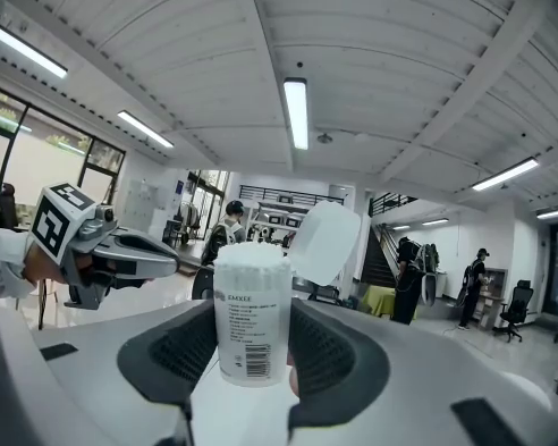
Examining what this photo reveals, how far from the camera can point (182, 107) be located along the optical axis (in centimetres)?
213.9

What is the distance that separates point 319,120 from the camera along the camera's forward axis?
87.82 inches

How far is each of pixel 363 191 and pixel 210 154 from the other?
3.56m

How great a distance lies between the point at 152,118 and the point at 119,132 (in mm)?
1469

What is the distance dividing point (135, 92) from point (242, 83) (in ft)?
5.32

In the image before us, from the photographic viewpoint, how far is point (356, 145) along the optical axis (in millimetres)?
2649

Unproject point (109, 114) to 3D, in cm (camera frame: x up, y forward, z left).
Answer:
(221.6, 208.9, 333.5)

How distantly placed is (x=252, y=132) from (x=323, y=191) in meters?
3.88

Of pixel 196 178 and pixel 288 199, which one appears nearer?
pixel 288 199

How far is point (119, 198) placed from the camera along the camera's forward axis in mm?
3038

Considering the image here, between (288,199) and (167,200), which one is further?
(167,200)

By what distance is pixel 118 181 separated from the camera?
10.573 ft

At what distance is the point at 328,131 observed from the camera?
7.793ft

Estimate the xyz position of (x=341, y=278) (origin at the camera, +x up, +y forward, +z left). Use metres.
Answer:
(-1.134, 3.429, -1.303)

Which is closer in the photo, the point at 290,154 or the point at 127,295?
the point at 127,295

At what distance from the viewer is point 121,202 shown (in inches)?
119.21

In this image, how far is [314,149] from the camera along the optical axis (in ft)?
9.92

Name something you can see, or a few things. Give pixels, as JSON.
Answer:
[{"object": "white cotton swab container", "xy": [251, 314]}]
